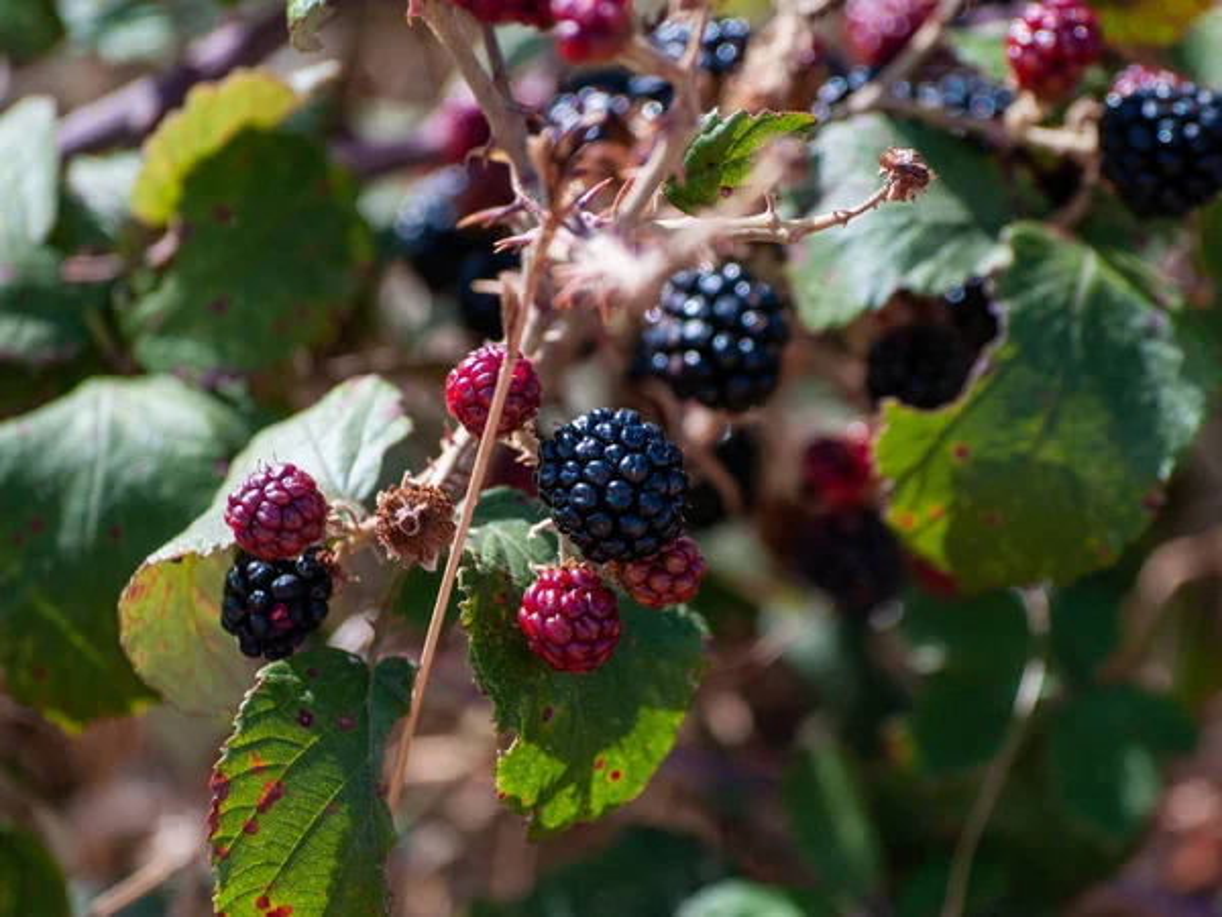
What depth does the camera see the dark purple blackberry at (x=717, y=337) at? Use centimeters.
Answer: 25.9 centimeters.
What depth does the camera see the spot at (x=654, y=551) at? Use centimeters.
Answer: 21.8 centimeters.
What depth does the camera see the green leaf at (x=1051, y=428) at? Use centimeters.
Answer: 25.9 centimeters.
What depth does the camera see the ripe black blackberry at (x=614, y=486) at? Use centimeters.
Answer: 21.2 centimeters.
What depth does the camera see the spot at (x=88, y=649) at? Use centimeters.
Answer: 26.3 centimeters.
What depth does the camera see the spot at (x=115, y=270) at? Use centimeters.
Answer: 30.0 centimeters.
